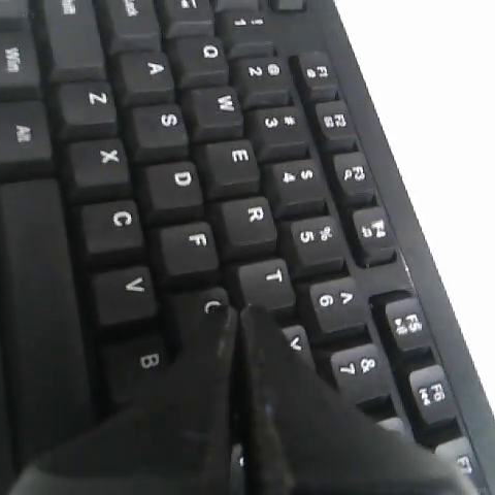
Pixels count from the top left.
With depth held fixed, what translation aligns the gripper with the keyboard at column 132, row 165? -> 29 mm left and 39 mm up should do it.
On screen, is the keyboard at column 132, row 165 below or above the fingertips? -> In the picture, the keyboard at column 132, row 165 is above the fingertips.
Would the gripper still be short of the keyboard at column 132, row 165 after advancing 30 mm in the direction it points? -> Yes
